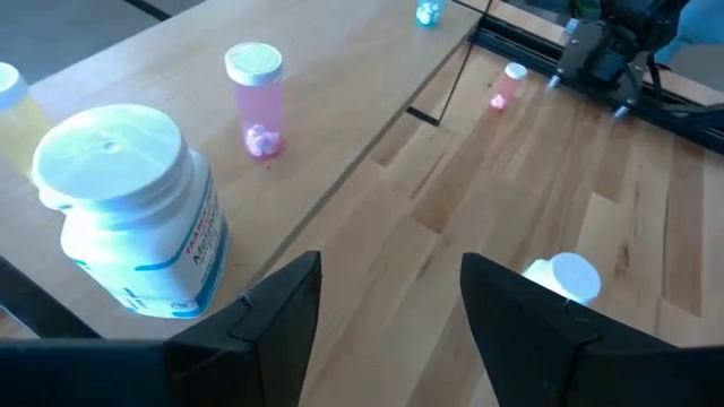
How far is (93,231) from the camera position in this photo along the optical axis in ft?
0.364

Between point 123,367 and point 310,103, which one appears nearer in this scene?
point 123,367

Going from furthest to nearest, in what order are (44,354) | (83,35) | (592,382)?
1. (83,35)
2. (592,382)
3. (44,354)

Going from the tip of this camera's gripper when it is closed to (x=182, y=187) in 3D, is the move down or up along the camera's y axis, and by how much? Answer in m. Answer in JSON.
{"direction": "up", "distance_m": 0.025}

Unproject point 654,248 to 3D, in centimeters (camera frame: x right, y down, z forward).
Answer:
(33.0, 4.7, 41.2)

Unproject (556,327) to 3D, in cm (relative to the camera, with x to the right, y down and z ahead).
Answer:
(3.4, 2.1, 6.4)

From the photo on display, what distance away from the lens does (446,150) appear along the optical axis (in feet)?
1.491

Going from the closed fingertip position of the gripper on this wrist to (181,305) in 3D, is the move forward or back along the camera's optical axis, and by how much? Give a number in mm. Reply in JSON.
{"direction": "forward", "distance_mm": 35}

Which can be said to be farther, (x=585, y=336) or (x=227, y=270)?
(x=227, y=270)

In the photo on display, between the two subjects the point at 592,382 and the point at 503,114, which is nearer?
the point at 592,382

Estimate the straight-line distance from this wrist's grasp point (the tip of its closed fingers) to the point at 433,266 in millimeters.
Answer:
261

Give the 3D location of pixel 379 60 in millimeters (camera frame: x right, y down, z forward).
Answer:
(12, -116, 289)

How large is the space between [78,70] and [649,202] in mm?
591

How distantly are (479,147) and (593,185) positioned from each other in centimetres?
14.9

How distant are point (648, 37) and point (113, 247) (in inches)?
25.02

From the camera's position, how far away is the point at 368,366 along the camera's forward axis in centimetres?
30.0

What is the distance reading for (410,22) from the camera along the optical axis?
1.076 ft

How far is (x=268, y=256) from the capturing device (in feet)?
0.602

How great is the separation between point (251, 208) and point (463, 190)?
285 mm

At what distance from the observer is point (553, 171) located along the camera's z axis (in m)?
0.461

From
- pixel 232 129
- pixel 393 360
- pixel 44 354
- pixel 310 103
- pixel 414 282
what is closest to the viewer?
pixel 44 354

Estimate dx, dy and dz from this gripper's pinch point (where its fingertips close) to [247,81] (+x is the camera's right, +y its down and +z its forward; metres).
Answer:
(-0.066, -0.078, 0.063)

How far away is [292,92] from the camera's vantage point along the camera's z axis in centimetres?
25.5

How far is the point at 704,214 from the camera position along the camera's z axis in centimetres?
45.4

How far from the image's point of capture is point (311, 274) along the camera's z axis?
0.088 metres

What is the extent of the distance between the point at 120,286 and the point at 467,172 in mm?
381

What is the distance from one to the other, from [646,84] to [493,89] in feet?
0.796
